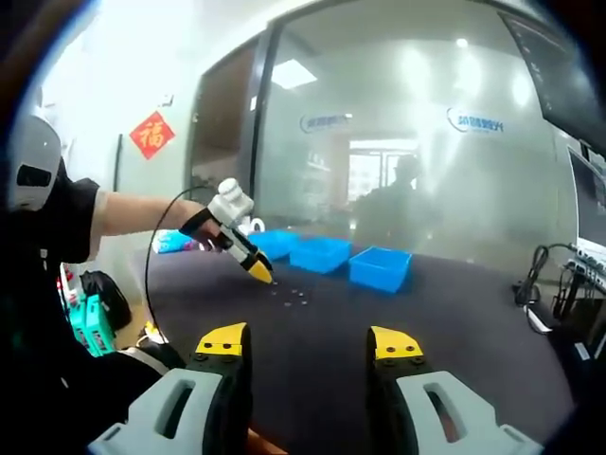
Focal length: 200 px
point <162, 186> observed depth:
132.4 centimeters
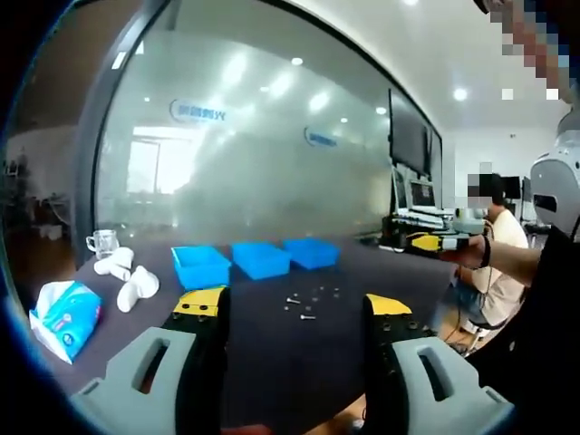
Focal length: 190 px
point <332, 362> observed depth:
18.4 centimeters
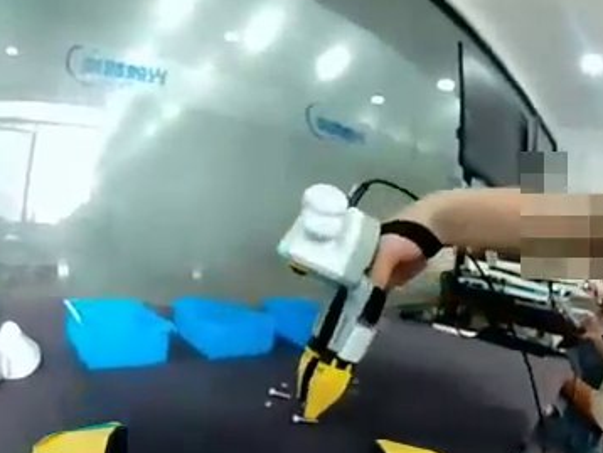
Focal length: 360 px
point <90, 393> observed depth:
28.0 centimeters
